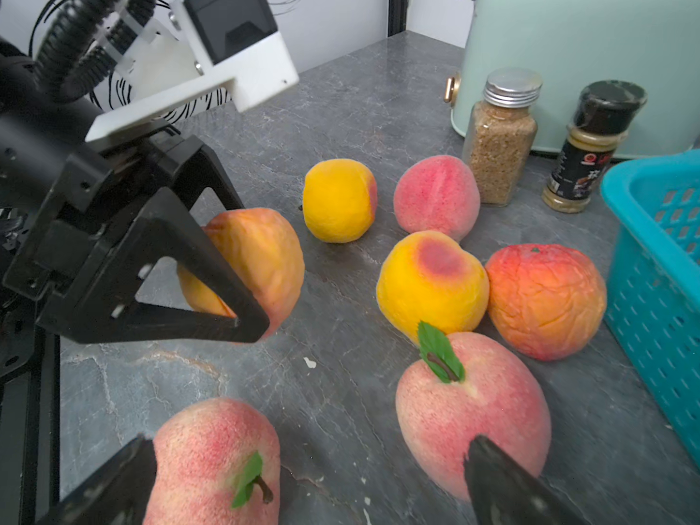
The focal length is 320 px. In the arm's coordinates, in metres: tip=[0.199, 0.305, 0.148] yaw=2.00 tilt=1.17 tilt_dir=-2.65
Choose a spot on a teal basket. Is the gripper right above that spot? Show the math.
Teal basket: at (692, 350)
Where the gripper would land: (346, 476)
Offset right in the image ≈ 0.187 m
Offset up in the image ≈ 0.044 m
Image right, in the arm's axes = (cos(yaw), sin(yaw)) = (cos(2.00), sin(2.00)) = (-0.416, 0.909)
Image up, in the arm's axes = (-sin(yaw), cos(yaw)) = (-0.909, -0.416)
Move = offset right × image right + offset up × image up = 0.187 × (-0.416, 0.909) + 0.044 × (-0.909, -0.416) = (-0.118, 0.152) m
Target = tip + move = (0.199, 0.305) + (-0.118, 0.152) = (0.081, 0.457) m
Distance to move = √((-0.118)² + 0.152²) = 0.192 m
Lined up (within 0.02 m)? 0.192 ≥ 0.02, so no
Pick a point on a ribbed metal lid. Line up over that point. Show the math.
Ribbed metal lid: at (514, 84)
Where the gripper would land: (346, 476)
Offset right in the image ≈ 0.161 m
Offset up in the image ≈ 0.239 m
Image right, in the arm's axes = (cos(yaw), sin(yaw)) = (cos(2.00), sin(2.00)) = (-0.416, 0.909)
Image up, in the arm's axes = (-sin(yaw), cos(yaw)) = (-0.909, -0.416)
Move = offset right × image right + offset up × image up = 0.161 × (-0.416, 0.909) + 0.239 × (-0.909, -0.416) = (-0.284, 0.047) m
Target = tip + move = (0.199, 0.305) + (-0.284, 0.047) = (-0.085, 0.352) m
Distance to move = √((-0.284)² + 0.047²) = 0.288 m
Lined up before moving (within 0.02 m)? 0.288 ≥ 0.02, so no
